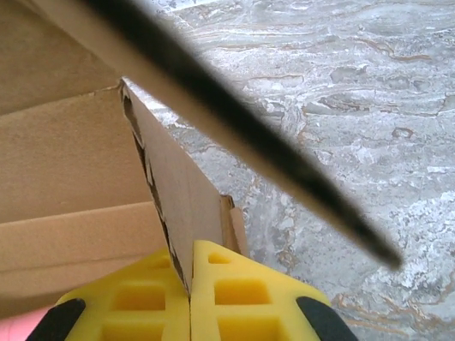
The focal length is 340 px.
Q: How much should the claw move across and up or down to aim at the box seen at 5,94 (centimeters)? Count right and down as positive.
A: [-4.4, -4.7]
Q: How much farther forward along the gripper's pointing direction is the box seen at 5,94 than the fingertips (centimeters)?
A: 0.6
